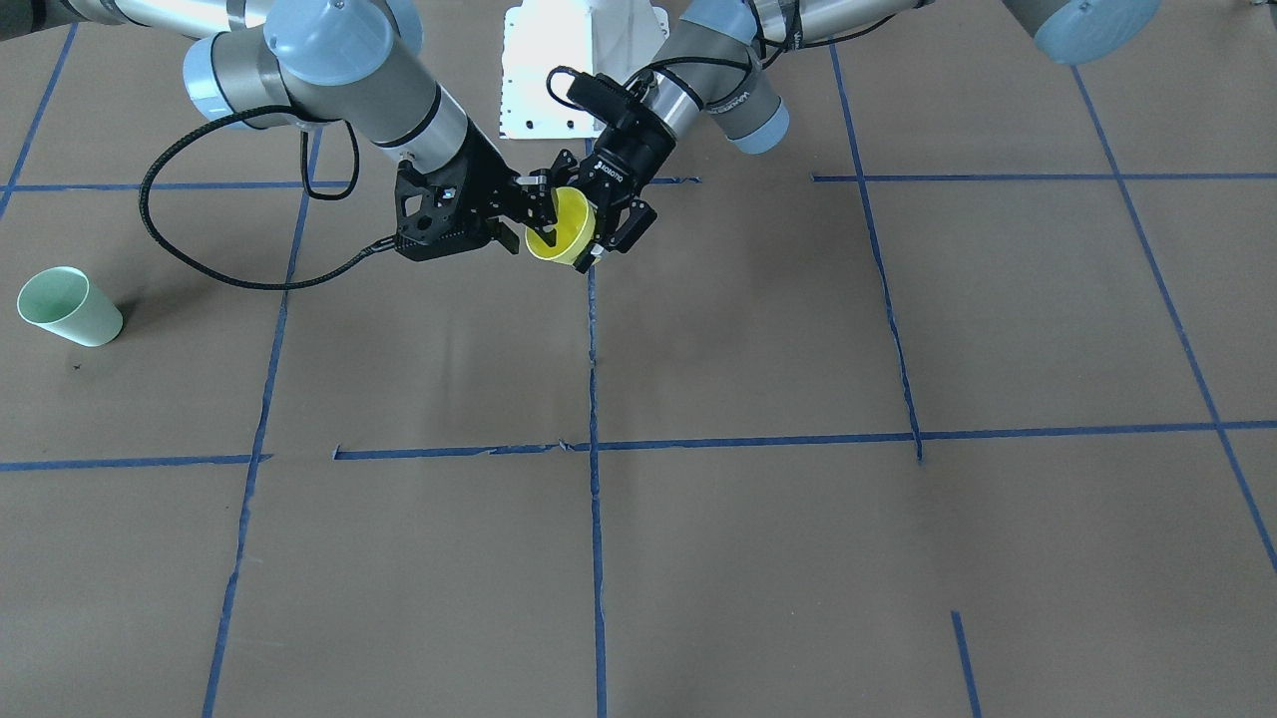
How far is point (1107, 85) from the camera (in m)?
1.126
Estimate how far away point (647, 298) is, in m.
0.922
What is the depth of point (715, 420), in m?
0.855
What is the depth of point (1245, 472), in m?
0.856
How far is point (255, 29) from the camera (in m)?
0.532
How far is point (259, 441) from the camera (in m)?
0.820
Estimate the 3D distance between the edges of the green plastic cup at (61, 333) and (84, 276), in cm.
7.7
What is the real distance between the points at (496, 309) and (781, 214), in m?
0.426
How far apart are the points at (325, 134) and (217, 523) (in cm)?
56.6
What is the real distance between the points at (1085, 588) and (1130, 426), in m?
0.230
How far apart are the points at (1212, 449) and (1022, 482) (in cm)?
26.3
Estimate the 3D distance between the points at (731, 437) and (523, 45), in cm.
65.2
